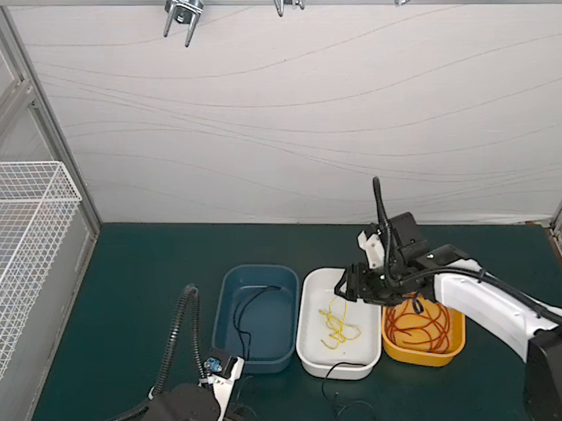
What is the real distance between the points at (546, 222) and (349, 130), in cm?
61.2
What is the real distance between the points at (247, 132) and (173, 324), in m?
0.686
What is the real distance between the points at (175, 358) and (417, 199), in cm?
87.1
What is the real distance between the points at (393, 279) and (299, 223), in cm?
58.4
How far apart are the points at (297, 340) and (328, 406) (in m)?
0.137
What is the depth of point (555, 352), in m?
0.521
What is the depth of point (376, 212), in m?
0.784
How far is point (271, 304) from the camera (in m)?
1.085
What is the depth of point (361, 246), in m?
0.907
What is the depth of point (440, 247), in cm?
72.9
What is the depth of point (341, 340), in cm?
101.5
